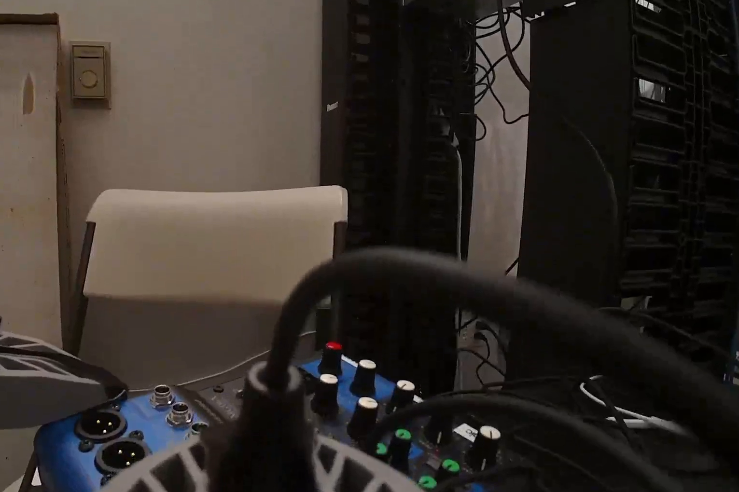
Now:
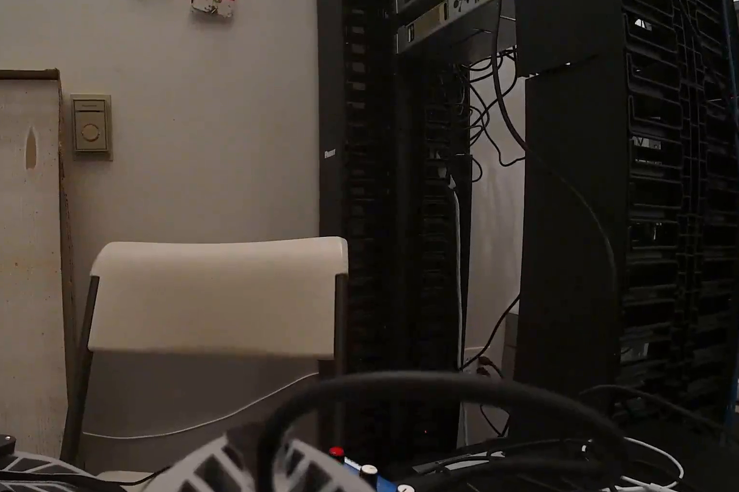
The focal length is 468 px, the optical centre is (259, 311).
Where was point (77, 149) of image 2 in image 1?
[75, 96]
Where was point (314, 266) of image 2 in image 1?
[314, 215]
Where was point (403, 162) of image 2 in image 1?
[406, 117]
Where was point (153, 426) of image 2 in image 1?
[149, 380]
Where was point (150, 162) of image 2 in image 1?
[149, 111]
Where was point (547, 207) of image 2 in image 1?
[550, 147]
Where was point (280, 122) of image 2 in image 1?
[282, 74]
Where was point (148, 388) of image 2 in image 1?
[144, 341]
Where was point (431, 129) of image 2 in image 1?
[435, 85]
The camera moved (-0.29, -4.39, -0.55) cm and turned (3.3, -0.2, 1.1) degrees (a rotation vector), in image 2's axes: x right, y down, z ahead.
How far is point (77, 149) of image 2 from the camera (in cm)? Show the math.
In image 1: (75, 96)
Lens distortion: too large to triangulate
Depth ≈ 98.5 cm
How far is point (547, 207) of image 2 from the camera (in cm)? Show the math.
In image 1: (550, 147)
Lens distortion: too large to triangulate
Depth ≈ 51.6 cm
